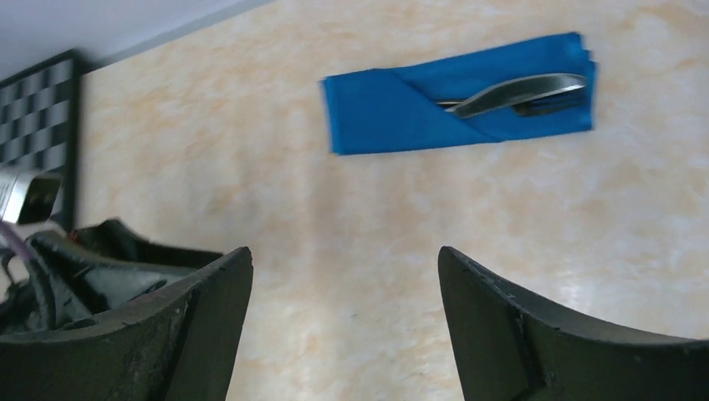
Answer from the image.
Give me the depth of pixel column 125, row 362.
6.4 cm, roughly.
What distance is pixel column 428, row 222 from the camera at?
I'd estimate 35.7 cm.
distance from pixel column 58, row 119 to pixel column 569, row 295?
~72.5 cm
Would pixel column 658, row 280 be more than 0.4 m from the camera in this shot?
no
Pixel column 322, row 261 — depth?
Estimated at 39.1 cm.
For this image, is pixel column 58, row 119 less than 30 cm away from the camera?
no
